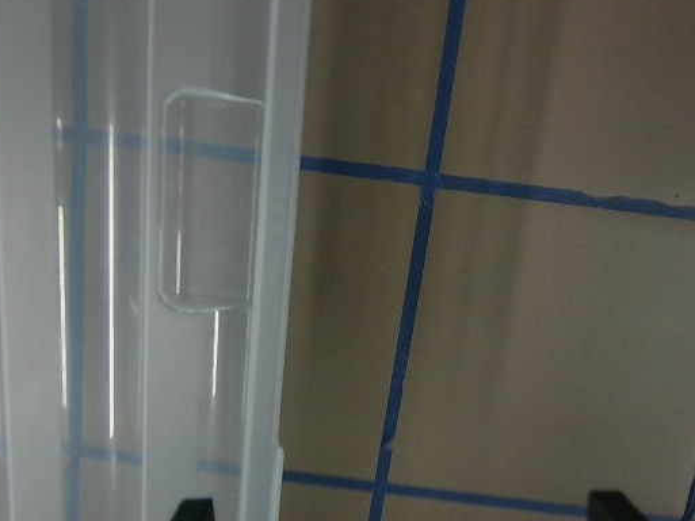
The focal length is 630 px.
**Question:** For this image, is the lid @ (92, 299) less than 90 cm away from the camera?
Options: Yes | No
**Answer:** Yes

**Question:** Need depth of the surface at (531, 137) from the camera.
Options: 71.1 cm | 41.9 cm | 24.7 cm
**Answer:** 41.9 cm

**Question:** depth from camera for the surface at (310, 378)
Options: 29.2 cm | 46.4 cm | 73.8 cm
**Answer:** 46.4 cm

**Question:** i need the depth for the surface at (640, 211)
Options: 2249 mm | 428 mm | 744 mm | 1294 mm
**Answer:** 428 mm

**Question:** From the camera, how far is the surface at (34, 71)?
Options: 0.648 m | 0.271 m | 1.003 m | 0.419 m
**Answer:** 0.419 m

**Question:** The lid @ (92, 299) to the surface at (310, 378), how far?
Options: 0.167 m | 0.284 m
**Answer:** 0.167 m

